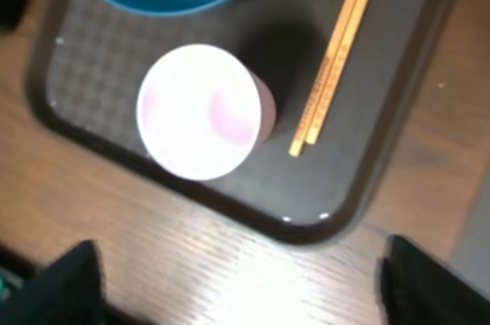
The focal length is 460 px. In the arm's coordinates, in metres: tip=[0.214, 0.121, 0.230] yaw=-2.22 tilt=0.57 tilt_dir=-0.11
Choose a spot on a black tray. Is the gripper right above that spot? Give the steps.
Black tray: at (296, 198)
Where the gripper would land: (342, 177)
Error right in the picture ≈ -0.032 m
Error up in the picture ≈ -0.016 m
Picture right, in the arm's axes = (cos(yaw), sin(yaw)) = (cos(-2.22), sin(-2.22)) = (-0.605, -0.797)
Picture up, in the arm's axes = (-sin(yaw), cos(yaw)) = (0.797, -0.605)
Move = error right × picture right + error up × picture up = -0.032 × (-0.605, -0.797) + (-0.016) × (0.797, -0.605) = (0.007, 0.035) m
New position = tip + move = (0.214, 0.121) + (0.007, 0.035) = (0.221, 0.156) m
Distance to move = √(0.007² + 0.035²) = 0.036 m
Lined up (within 0.02 m)? 0.036 ≥ 0.02, so no
